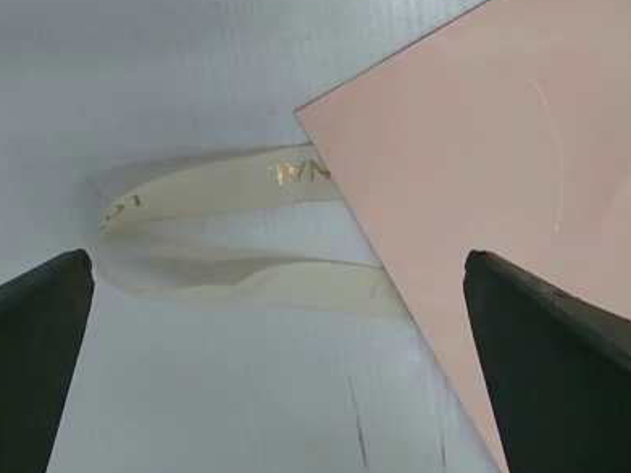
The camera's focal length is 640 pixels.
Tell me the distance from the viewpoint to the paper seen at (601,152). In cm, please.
26.9 centimeters
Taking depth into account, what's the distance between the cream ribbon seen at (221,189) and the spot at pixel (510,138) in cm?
12.2 centimeters
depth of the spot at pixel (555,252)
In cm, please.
28.9 centimeters
